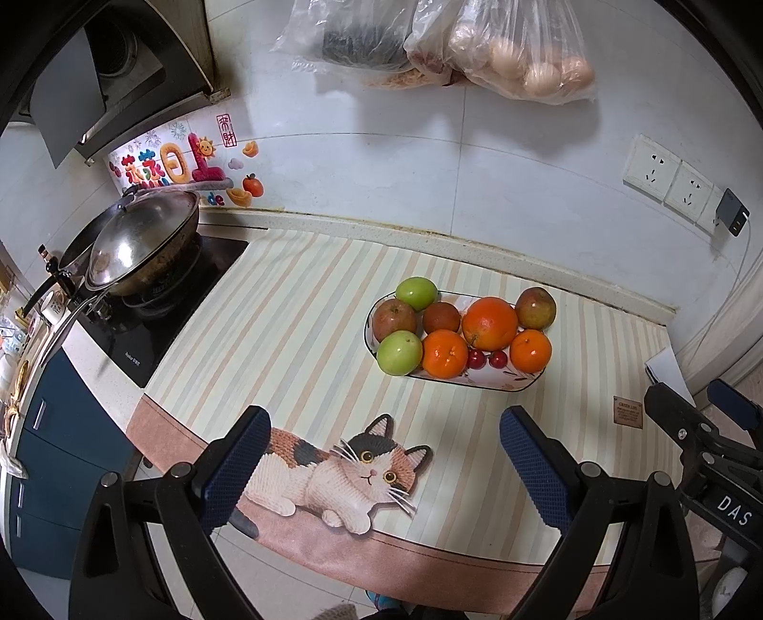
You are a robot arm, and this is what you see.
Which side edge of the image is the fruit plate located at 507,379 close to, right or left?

right

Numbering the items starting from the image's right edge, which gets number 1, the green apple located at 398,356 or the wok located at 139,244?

the green apple

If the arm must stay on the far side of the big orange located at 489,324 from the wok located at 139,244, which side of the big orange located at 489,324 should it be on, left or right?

right

